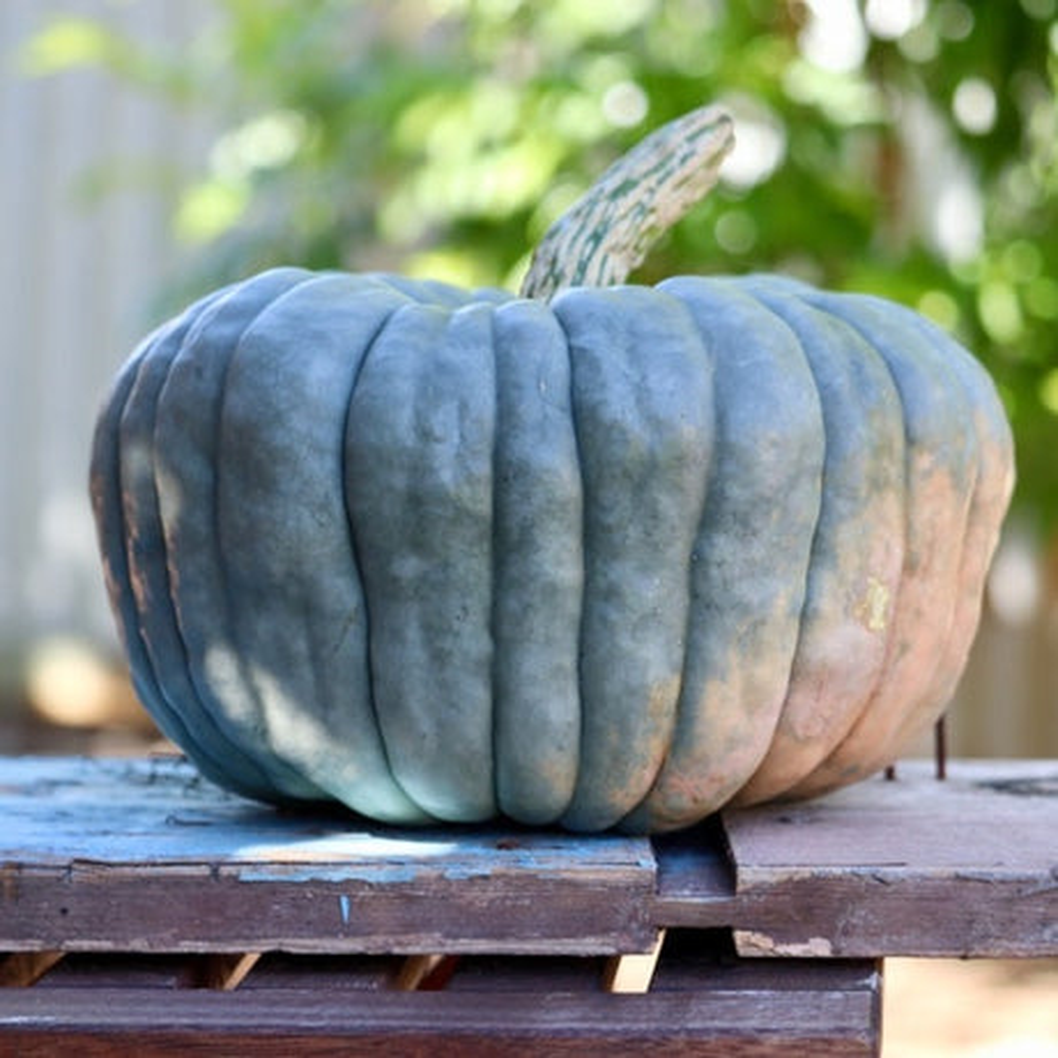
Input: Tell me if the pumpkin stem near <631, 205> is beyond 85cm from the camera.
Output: yep
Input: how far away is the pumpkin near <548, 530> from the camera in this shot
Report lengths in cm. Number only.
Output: 106.3
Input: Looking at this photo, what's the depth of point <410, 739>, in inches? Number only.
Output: 42.4
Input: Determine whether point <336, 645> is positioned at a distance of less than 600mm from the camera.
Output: nope
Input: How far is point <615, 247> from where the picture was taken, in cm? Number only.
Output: 120.7
